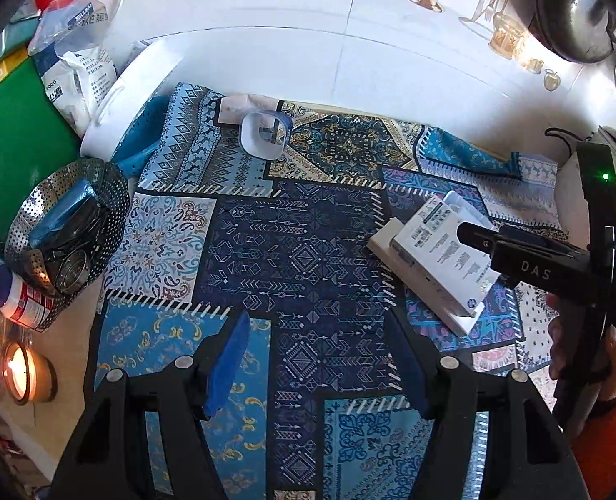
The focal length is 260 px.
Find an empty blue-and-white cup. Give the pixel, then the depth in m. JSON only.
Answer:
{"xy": [264, 137], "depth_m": 0.332}

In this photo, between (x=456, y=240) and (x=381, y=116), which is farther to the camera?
(x=381, y=116)

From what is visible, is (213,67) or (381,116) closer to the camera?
(213,67)

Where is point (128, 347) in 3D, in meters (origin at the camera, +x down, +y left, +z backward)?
(0.096, 0.179, -0.195)

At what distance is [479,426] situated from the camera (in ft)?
0.608

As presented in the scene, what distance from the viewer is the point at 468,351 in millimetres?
231

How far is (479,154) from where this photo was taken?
0.351 metres

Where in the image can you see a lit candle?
[23, 370]

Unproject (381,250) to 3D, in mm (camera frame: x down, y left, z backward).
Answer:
(0, -79, -269)

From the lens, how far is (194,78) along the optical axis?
11.88 inches

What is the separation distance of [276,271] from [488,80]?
0.432 m

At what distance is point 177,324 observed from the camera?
21.6 cm

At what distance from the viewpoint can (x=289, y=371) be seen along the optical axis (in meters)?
0.209

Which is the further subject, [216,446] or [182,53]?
[182,53]

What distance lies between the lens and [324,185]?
323 mm

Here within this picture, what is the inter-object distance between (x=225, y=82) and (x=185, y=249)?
0.850 feet

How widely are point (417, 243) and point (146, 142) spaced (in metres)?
0.424

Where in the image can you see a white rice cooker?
(572, 204)

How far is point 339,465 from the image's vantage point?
16.7 centimetres

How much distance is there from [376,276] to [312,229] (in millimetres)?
88

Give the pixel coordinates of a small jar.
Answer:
(13,295)

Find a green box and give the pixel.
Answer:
(13, 145)

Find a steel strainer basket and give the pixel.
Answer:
[67, 233]
